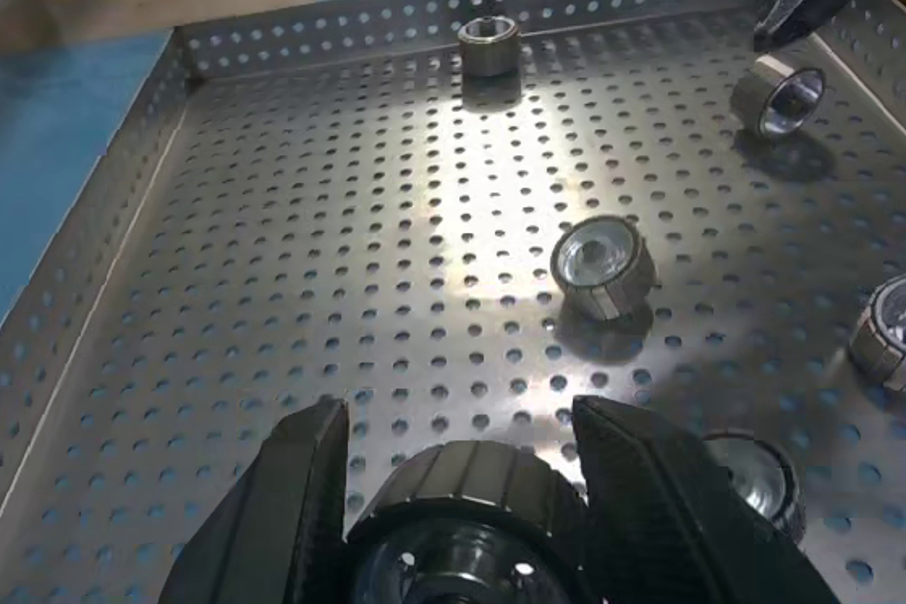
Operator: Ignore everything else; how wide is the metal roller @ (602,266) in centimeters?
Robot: 3.3 cm.
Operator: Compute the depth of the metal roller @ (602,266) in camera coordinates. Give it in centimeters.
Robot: 23.8 cm.
